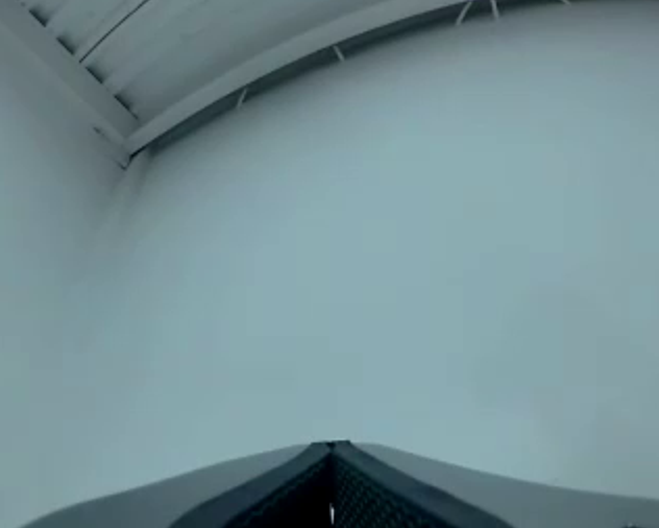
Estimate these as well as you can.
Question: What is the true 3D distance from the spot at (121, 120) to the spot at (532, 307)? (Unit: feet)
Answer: 8.2

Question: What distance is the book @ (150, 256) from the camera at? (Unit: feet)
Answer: no book visible

